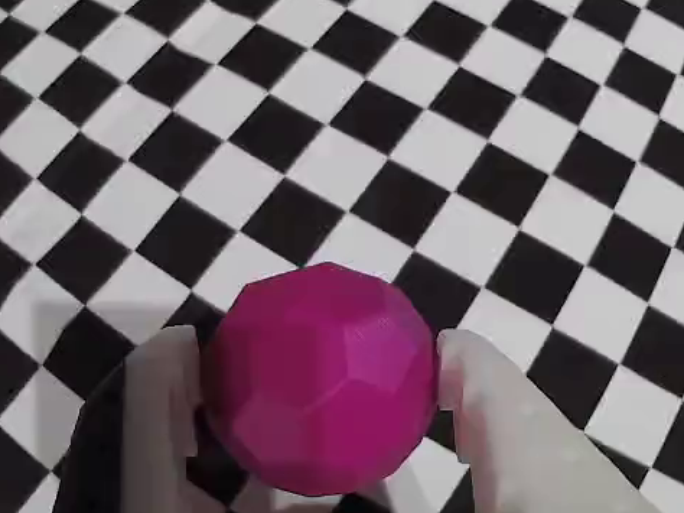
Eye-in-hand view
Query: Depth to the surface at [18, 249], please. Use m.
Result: Approx. 0.202 meters.
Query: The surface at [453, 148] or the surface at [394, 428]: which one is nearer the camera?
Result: The surface at [394, 428].
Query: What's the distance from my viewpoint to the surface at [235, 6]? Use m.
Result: Approx. 0.240 meters.
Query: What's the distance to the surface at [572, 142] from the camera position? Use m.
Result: Approx. 0.216 meters.
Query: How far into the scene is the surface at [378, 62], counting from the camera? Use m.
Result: Approx. 0.229 meters.
